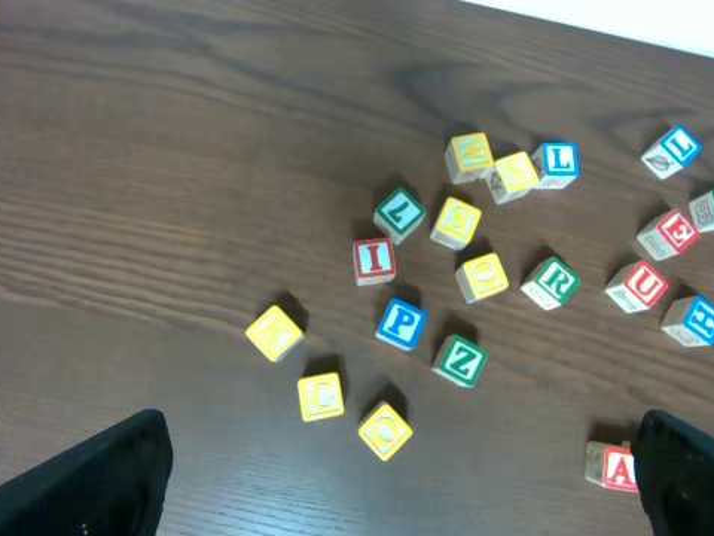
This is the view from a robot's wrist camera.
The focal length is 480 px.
| depth diff the point at (x=380, y=121) - the point at (x=170, y=457) | 33 cm |
| deeper object, the point at (x=143, y=191) vs the point at (x=159, y=438) | The point at (x=143, y=191) |
| the point at (x=256, y=222) depth | 41 cm |
| the point at (x=689, y=103)/the point at (x=255, y=383) farther from lens | The point at (x=689, y=103) |
| line length the point at (x=256, y=222) to the point at (x=255, y=383) | 13 cm |
